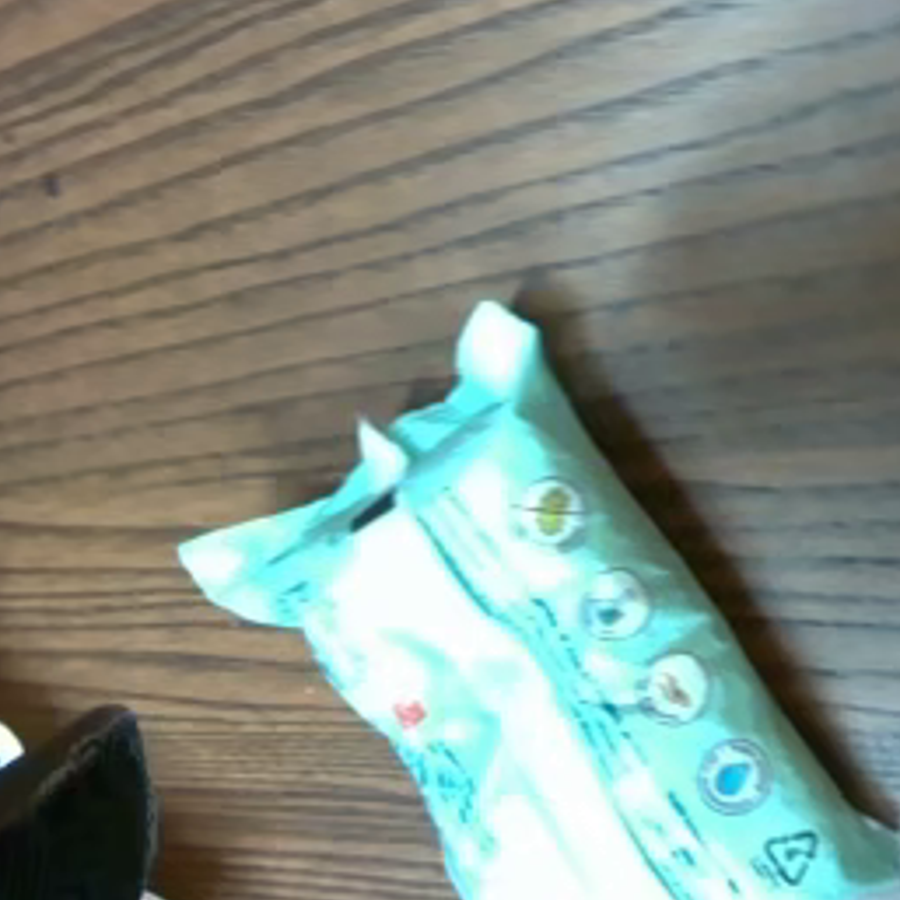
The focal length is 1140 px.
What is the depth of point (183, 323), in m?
0.230
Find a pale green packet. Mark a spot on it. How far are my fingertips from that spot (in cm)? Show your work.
Where the fingertips would meet: at (544, 773), depth: about 9.5 cm
Pale green packet: at (653, 835), depth: about 19.2 cm
Ahead = object depth - fingertip depth = 19.2 - 9.5 = 9.7 cm
Right of the fingertips: about 1.8 cm
Down from the fingertips: about 4.7 cm
Straight-line distance = sqrt(ahead^2 + right^2 + down^2) = sqrt(9.7^2 + 1.8^2 + 4.7^2) = 10.9 cm
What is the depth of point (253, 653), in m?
0.246
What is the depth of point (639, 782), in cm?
19.1
